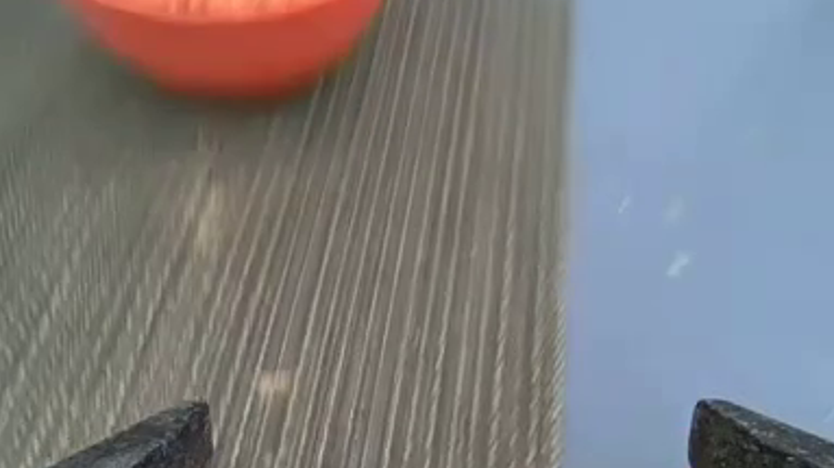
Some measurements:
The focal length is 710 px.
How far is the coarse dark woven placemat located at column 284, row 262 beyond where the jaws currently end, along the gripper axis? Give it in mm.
About 166 millimeters.

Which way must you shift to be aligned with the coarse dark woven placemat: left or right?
Left.

